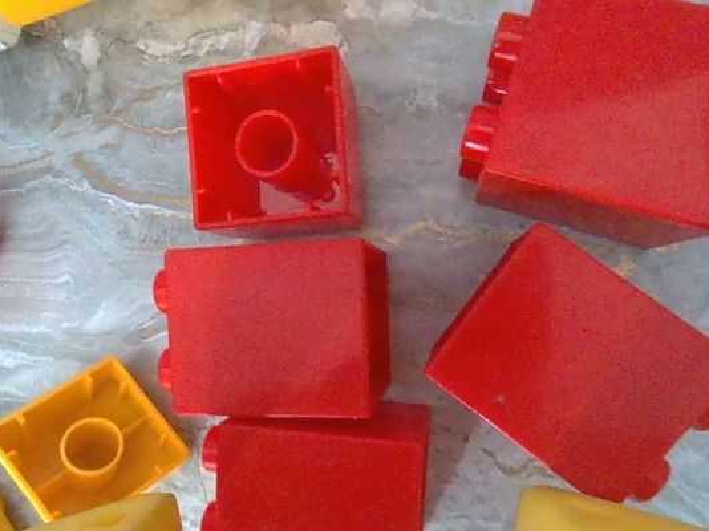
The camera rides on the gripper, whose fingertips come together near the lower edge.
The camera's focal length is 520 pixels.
The red brick at (315, 511): lateral and vertical shift needed to align the TCP? Left: 6 millimetres; up: 1 millimetre.
